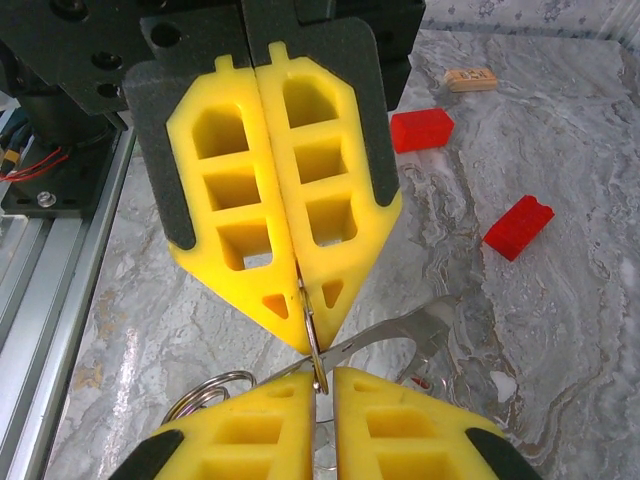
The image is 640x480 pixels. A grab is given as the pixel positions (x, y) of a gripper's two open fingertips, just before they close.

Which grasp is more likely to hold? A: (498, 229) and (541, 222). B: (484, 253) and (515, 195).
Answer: B

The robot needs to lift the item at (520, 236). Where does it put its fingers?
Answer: [[491, 213], [541, 249]]

